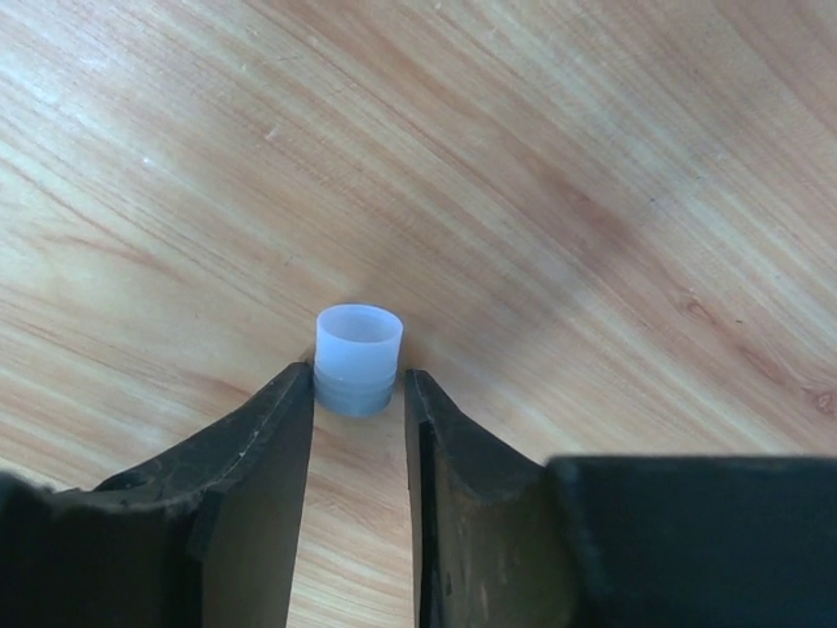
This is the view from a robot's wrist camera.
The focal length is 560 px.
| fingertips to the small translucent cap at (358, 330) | 0.018 metres |
